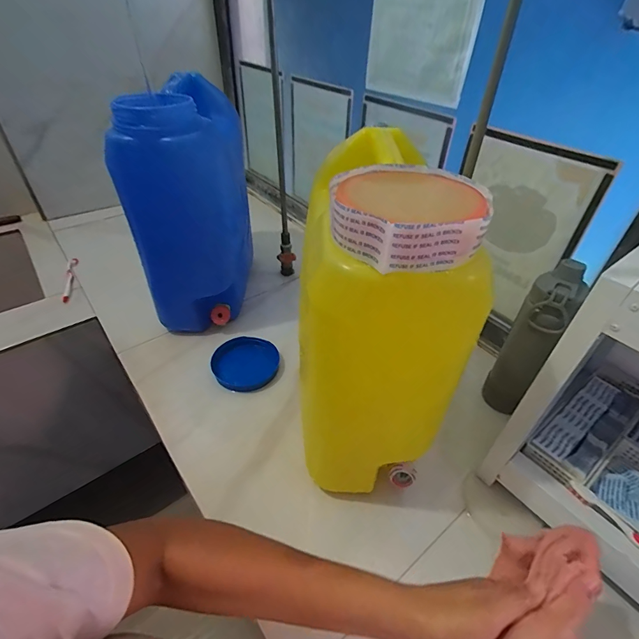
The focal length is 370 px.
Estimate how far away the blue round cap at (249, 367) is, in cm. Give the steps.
Edges: (210, 364), (280, 364)
Actual size: about 13.3 cm
Size in the image = 280 - 210 = 70 px
Depth = focal length * actual size / size in the image = 370 * 13.3 / 70 = 70.3 cm
